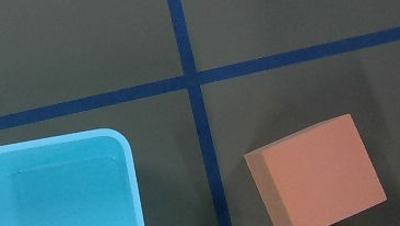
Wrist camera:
What's the camera depth reading for the orange cube near <314, 176> in m?

0.327 m

Give your best guess for how wide the orange cube near <314, 176> is. Report lengths in m.

0.078 m

